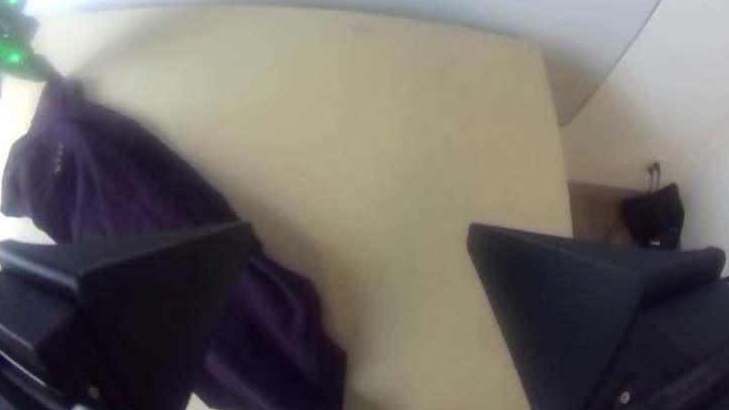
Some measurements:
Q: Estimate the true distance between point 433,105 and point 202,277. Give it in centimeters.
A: 41.8
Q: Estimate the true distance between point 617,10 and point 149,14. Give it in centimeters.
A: 95.4
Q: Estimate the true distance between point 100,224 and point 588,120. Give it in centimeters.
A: 114.9
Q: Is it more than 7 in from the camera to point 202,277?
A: No.
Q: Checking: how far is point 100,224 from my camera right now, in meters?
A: 0.357
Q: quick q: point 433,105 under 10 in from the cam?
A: No.
